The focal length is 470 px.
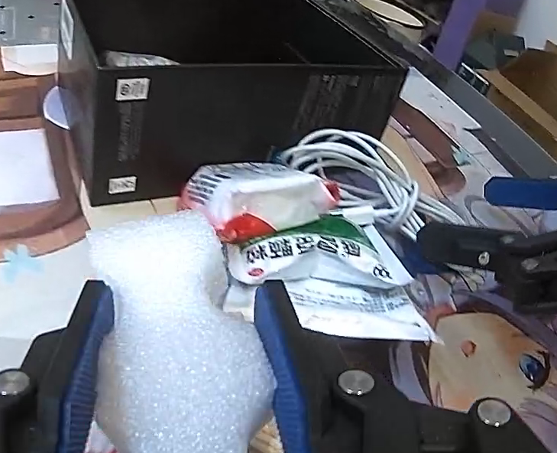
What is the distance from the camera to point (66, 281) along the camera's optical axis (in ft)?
0.58

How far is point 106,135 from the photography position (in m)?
0.19

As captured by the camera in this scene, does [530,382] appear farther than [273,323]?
Yes

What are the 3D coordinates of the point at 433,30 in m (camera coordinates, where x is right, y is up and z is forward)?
(0.595, 0.684, 1.554)

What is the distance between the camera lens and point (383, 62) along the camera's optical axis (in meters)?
0.26

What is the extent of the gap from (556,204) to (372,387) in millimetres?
240

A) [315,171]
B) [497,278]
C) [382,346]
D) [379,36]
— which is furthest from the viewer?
[379,36]

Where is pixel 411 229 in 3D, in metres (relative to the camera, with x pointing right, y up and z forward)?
(0.072, -0.003, 0.248)

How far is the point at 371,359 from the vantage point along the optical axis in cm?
19.8

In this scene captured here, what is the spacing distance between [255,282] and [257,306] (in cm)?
6.4

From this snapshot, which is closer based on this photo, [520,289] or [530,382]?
[520,289]

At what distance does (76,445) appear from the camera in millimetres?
71

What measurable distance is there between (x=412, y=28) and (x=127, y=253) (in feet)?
4.15

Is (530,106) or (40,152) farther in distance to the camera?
(530,106)

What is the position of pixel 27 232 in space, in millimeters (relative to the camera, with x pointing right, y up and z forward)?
(-111, -5, 188)

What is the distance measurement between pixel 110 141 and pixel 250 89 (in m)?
0.07

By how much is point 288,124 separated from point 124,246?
0.452 feet

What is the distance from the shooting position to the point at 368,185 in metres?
0.29

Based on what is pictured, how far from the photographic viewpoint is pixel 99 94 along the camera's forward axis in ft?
0.56

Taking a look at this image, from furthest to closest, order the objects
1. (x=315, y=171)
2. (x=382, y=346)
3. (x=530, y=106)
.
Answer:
(x=530, y=106), (x=315, y=171), (x=382, y=346)

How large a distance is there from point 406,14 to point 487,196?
3.858ft

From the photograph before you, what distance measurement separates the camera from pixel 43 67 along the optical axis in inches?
11.27

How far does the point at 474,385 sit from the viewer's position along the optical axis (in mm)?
202
